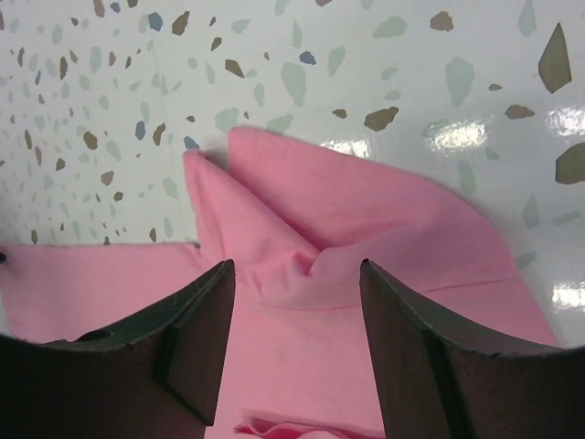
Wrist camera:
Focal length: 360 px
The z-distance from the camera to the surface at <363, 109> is 20 cm.
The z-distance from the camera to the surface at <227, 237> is 24 cm.
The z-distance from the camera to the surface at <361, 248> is 19 cm.
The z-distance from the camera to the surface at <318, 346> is 24 cm.
